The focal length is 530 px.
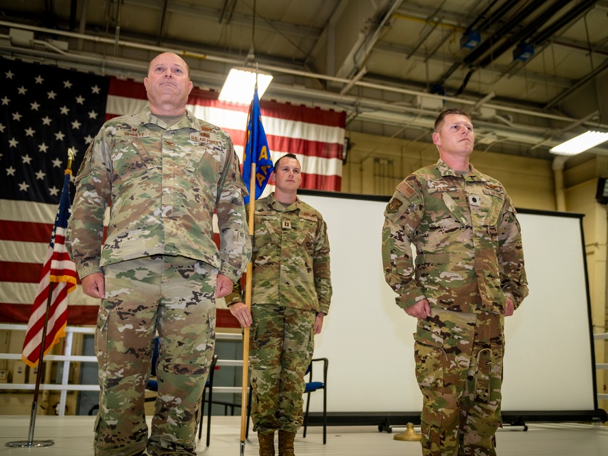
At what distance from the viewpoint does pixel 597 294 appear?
357 inches

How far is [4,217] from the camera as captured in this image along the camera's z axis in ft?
20.3

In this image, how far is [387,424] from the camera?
4723mm

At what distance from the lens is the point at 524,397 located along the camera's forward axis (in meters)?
5.26

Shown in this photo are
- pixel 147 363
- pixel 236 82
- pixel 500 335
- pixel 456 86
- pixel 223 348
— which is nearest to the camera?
pixel 147 363

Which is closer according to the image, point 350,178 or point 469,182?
point 469,182

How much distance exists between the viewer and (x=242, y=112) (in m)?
7.33

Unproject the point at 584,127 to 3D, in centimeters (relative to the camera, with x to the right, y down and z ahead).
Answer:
(475, -171, 885)

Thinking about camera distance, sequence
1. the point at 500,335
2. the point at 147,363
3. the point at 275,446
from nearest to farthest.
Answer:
the point at 147,363 < the point at 500,335 < the point at 275,446

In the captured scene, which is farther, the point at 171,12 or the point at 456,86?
the point at 456,86

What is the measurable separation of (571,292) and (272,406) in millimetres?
4200

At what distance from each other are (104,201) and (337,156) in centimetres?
579

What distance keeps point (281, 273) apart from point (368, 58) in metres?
6.33

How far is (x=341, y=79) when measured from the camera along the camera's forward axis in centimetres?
722

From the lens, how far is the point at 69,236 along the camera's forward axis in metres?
1.92

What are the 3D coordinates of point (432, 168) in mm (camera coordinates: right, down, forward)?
(609, -283, 2488)

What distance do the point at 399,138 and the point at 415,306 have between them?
7.92 m

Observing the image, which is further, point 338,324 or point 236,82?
point 236,82

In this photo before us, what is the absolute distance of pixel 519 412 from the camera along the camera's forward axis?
517 cm

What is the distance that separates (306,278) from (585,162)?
885cm

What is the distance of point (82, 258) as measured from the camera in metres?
1.84

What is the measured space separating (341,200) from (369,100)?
10.7 feet

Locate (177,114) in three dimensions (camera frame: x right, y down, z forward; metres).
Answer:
(-0.50, -0.45, 2.08)
